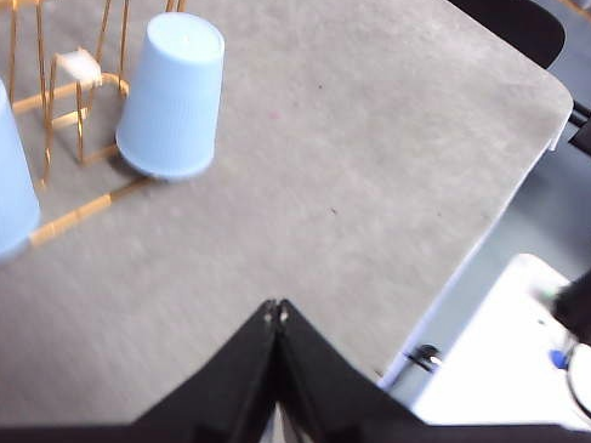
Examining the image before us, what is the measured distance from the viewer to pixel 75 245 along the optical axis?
424mm

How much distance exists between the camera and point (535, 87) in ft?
2.529

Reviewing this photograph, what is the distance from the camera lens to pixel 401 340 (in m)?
0.468

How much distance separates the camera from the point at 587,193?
194.3 centimetres

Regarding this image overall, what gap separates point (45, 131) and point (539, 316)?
1.607 ft

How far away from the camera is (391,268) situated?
509 millimetres

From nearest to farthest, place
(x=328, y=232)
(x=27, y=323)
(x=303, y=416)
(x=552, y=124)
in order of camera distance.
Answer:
(x=303, y=416) < (x=27, y=323) < (x=328, y=232) < (x=552, y=124)

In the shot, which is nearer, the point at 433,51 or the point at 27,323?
the point at 27,323

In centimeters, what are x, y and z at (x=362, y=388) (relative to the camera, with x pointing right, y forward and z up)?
(1.1, 8.9, -2.7)

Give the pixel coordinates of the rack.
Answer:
[37,73]

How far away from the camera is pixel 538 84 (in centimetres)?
78.0

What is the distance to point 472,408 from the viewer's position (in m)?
0.466

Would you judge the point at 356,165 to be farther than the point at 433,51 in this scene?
No

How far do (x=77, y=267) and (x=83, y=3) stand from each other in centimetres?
32.4

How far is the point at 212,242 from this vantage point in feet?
1.529

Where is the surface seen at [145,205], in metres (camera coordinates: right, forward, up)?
(-0.128, 0.464, 0.013)

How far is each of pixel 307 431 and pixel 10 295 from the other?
1.191 ft

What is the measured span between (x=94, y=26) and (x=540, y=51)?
1303 mm
